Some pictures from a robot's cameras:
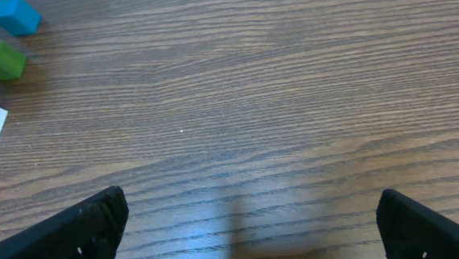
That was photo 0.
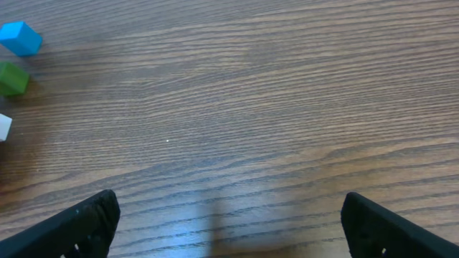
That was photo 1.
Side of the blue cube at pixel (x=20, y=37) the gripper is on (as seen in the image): right
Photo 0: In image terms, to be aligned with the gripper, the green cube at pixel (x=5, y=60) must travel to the right.
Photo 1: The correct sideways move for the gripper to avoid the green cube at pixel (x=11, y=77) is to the right.
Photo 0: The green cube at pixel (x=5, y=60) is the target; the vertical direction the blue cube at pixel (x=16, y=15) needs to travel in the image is down.
